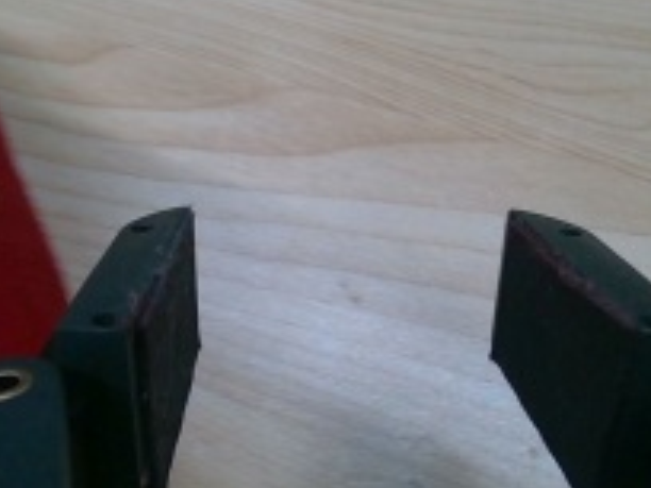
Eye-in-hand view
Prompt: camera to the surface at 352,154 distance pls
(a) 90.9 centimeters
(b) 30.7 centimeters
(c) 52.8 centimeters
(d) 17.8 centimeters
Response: d

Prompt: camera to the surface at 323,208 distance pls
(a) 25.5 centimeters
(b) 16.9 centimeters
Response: b

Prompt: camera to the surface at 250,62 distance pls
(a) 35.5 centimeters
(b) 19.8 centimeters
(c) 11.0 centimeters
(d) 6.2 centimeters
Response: b

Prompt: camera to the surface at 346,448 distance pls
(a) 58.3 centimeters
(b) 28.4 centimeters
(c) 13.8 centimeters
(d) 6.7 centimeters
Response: c

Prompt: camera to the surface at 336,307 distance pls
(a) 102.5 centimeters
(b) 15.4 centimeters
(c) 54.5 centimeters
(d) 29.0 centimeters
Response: b

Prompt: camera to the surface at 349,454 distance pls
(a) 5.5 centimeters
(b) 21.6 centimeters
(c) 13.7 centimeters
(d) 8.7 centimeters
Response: c

